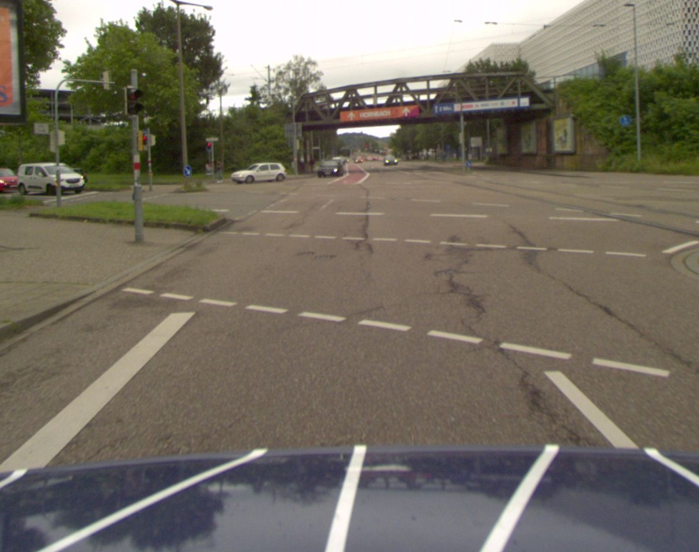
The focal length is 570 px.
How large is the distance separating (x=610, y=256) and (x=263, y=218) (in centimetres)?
1039

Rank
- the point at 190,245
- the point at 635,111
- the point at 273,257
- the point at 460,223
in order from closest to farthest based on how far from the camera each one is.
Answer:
the point at 273,257
the point at 190,245
the point at 460,223
the point at 635,111

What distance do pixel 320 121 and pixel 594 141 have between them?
2996 centimetres

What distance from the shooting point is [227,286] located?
8.06 m

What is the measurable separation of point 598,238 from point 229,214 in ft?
38.6

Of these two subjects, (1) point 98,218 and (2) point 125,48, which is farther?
(2) point 125,48

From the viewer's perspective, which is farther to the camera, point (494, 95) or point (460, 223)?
point (494, 95)

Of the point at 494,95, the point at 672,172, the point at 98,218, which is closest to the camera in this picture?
the point at 98,218

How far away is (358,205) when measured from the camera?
19072 mm

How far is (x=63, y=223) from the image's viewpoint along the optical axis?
16457mm

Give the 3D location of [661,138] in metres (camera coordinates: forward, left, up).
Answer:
(33.67, -19.28, 8.43)

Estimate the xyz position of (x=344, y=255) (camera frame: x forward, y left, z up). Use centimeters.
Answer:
(982, 8, 39)

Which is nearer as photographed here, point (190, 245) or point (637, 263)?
point (637, 263)

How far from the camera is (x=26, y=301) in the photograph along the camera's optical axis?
7412 mm

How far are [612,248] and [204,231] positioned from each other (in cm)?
880

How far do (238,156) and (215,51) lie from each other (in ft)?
49.1

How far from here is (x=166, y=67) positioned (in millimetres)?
43988

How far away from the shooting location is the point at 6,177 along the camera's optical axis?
115ft

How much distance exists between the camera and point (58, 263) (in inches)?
394

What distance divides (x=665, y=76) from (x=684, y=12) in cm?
4537

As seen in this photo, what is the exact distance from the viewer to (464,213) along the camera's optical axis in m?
15.4

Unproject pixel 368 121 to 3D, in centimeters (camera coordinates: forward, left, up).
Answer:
(5626, -194, 1586)

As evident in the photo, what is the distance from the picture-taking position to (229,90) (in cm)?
5463
